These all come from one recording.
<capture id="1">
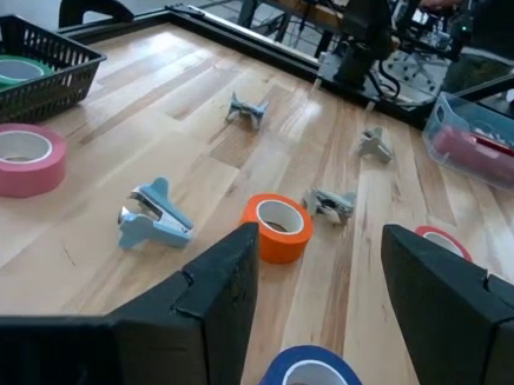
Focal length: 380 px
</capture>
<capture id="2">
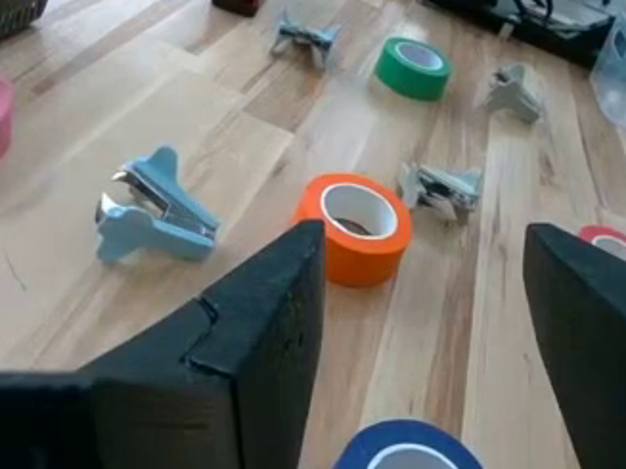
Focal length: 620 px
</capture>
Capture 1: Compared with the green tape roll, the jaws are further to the right in the image.
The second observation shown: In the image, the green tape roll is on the right.
